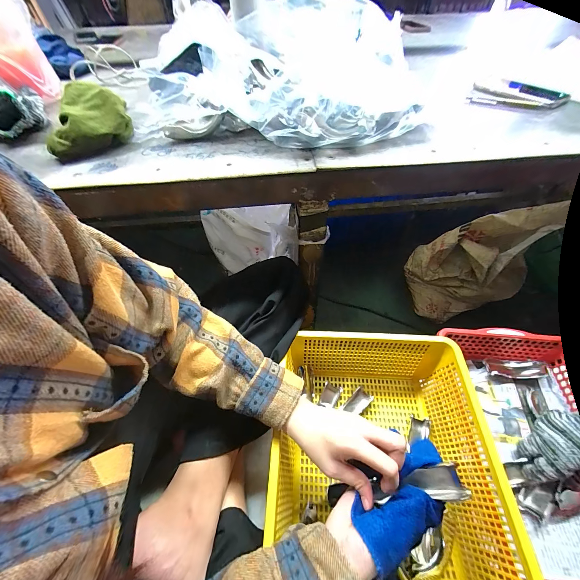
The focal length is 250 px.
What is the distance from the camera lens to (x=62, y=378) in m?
0.219

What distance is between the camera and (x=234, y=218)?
0.748 metres

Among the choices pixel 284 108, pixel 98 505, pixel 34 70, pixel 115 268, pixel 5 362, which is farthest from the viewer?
pixel 34 70

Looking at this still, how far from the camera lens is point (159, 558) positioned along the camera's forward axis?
300mm

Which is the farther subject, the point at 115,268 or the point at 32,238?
the point at 115,268

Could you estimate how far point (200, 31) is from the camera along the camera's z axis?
78.8 cm

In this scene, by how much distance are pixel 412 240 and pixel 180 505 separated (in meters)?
1.277

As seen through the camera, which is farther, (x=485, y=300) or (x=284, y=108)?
(x=485, y=300)

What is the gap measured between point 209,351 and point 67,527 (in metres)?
0.198

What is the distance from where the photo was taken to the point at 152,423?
407mm

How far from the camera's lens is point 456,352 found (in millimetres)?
424

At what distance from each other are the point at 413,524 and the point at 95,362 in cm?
36.5

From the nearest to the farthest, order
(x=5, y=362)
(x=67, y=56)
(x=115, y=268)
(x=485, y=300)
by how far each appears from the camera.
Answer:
1. (x=5, y=362)
2. (x=115, y=268)
3. (x=67, y=56)
4. (x=485, y=300)

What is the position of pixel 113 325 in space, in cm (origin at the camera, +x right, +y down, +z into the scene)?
(-17.8, 3.6, 25.3)

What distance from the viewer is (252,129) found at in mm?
411

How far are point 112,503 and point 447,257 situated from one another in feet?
4.165

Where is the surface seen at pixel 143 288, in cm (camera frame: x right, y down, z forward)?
(-18.3, -0.2, 31.3)

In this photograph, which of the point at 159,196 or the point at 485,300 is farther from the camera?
the point at 485,300

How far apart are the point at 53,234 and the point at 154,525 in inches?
14.29

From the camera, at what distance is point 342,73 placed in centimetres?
61.4

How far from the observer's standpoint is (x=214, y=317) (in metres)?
0.406

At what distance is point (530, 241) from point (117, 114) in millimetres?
1231

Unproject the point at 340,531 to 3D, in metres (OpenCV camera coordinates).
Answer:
(0.054, 0.260, 0.270)
